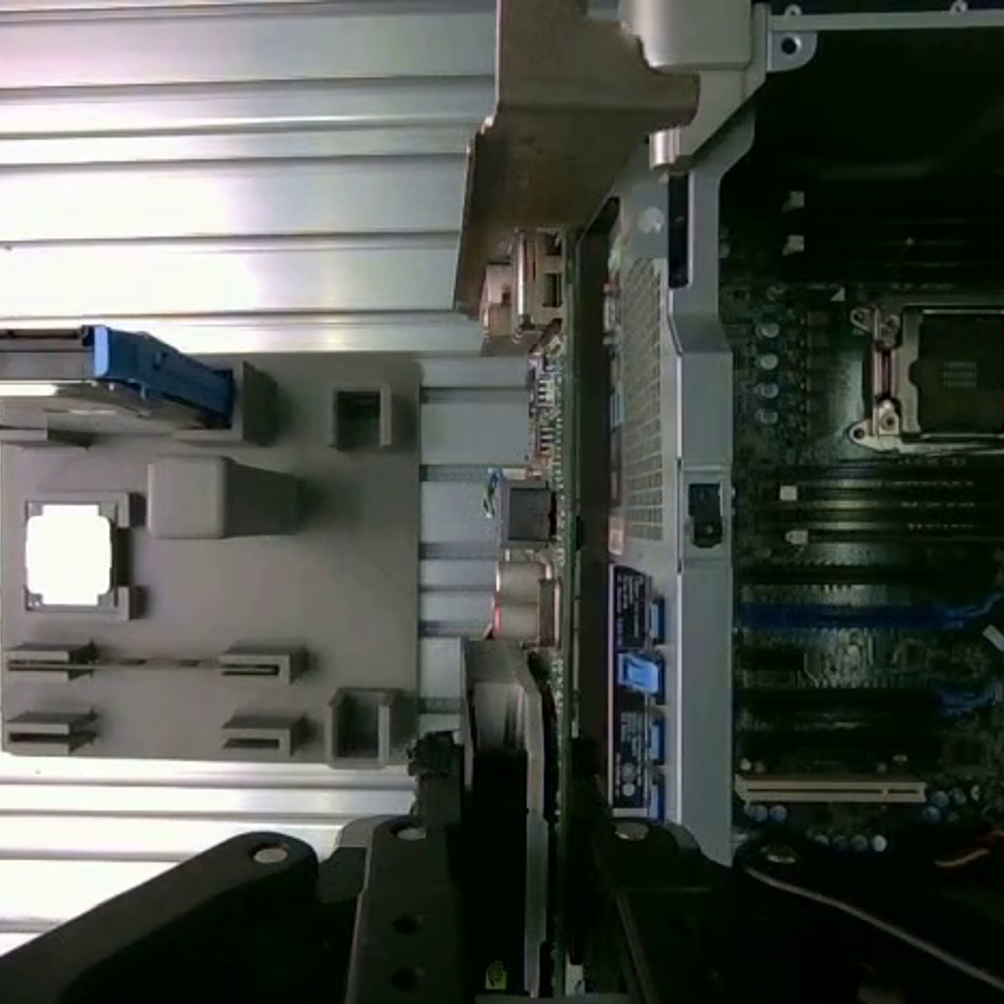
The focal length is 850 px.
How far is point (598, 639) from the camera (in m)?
0.413
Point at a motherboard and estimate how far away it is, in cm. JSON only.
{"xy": [940, 338], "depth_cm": 39.8}
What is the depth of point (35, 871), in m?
0.448
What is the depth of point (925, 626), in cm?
40.0
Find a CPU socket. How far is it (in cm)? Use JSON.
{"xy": [959, 381], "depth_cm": 39.8}
